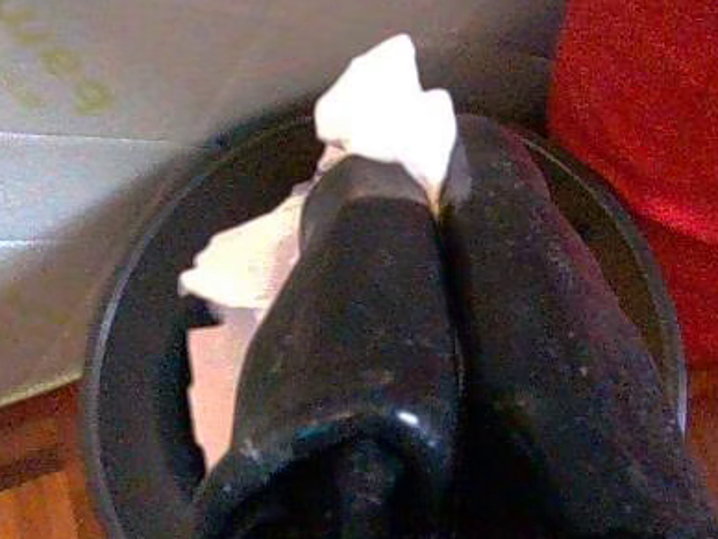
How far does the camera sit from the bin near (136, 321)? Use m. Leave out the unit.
0.386
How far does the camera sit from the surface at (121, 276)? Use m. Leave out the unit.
0.371
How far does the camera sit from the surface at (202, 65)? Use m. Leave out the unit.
0.317
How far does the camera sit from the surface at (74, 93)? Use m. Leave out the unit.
0.308
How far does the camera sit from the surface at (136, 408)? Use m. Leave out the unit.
0.392
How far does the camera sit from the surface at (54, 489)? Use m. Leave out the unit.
0.635
